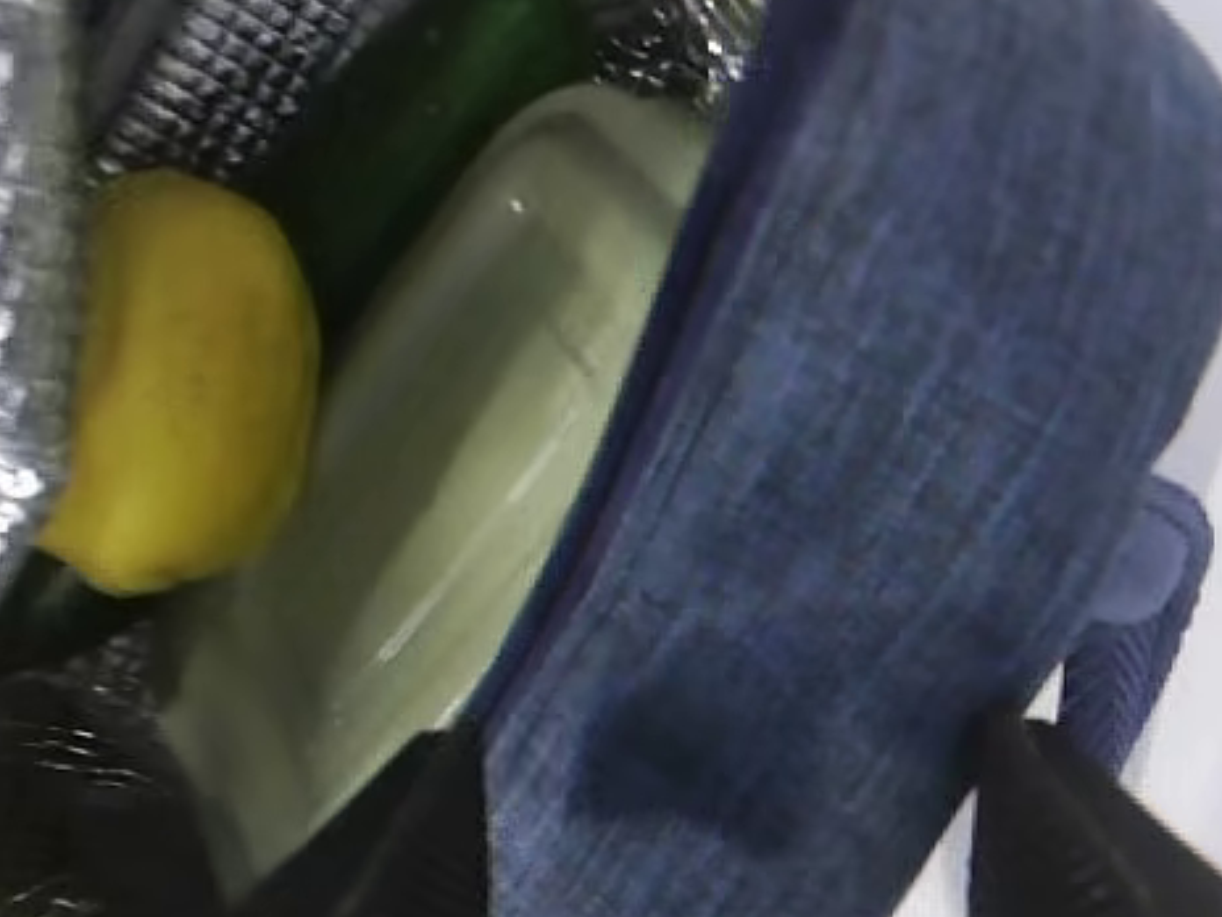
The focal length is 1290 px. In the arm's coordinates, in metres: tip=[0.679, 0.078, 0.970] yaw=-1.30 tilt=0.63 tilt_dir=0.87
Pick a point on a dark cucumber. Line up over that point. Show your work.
Dark cucumber: at (427, 101)
Where the gripper would land: (747, 803)
Offset right in the picture ≈ -0.096 m
Offset up in the picture ≈ 0.121 m
Picture right, in the arm's axes = (cos(yaw), sin(yaw)) = (cos(-1.30), sin(-1.30)) = (0.267, -0.964)
Picture up, in the arm's axes = (-sin(yaw), cos(yaw)) = (0.964, 0.267)
Move = offset right × picture right + offset up × picture up = -0.096 × (0.267, -0.964) + 0.121 × (0.964, 0.267) = (0.091, 0.125) m
Goal = tip + move = (0.679, 0.078) + (0.091, 0.125) = (0.770, 0.203) m
Distance to move = √(0.091² + 0.125²) = 0.155 m
Already lined up (within 0.02 m)? 0.155 ≥ 0.02, so no
